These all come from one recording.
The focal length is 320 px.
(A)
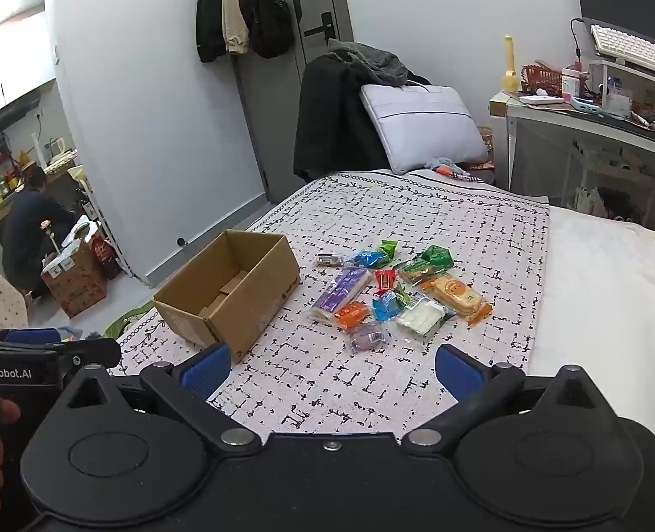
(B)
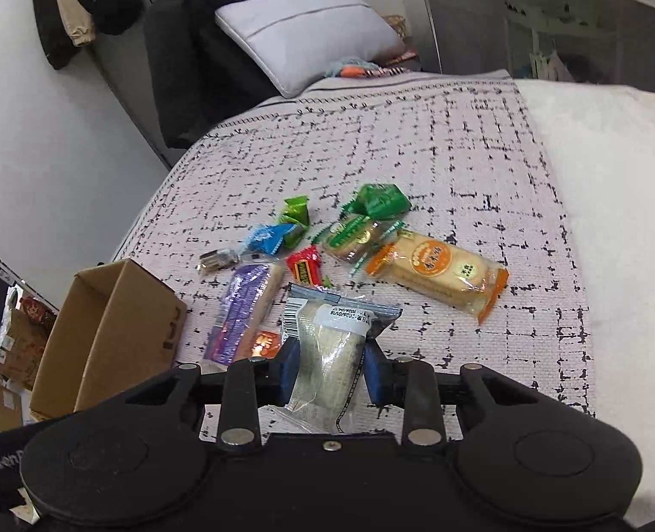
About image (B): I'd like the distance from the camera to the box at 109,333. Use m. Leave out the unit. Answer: 0.240
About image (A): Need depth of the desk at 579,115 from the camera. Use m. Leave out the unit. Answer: 0.482
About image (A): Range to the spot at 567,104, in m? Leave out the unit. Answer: 0.554
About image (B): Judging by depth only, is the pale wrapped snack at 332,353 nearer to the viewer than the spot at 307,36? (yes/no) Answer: Yes
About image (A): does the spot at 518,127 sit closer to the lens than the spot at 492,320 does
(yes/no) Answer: No
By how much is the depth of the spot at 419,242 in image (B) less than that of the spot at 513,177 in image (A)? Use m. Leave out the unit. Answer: 0.764
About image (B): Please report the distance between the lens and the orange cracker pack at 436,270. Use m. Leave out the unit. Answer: 0.228
